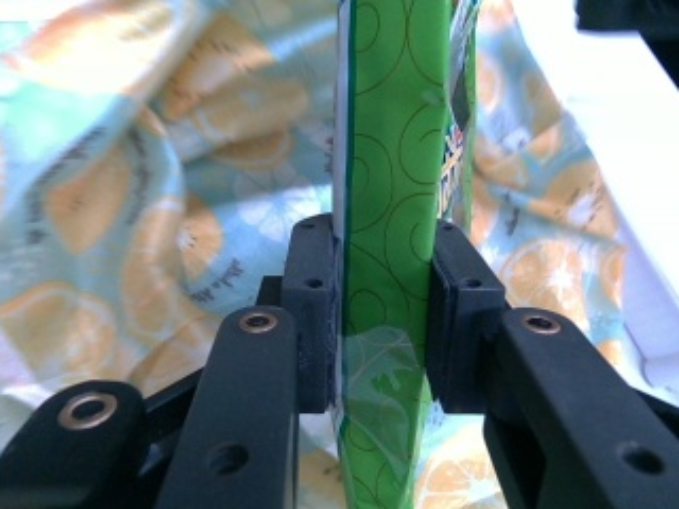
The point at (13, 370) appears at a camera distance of 11.0 centimeters.
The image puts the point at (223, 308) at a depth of 15.4 centimeters.
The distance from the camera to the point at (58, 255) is 12.2 centimeters.
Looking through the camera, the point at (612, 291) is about 22.6 centimeters away.
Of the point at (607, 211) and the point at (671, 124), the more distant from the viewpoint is the point at (671, 124).
